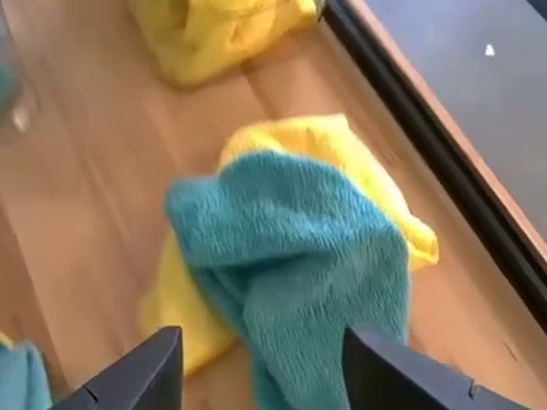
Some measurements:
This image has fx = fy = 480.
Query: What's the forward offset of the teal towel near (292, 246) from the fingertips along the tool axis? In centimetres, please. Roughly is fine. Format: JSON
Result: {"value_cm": 16}
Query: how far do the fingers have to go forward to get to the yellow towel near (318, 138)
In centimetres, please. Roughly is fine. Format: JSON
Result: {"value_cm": 28}
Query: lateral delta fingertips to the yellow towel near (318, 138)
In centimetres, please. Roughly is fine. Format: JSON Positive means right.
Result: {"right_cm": 6}
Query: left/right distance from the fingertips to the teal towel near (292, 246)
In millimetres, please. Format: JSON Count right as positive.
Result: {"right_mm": 27}
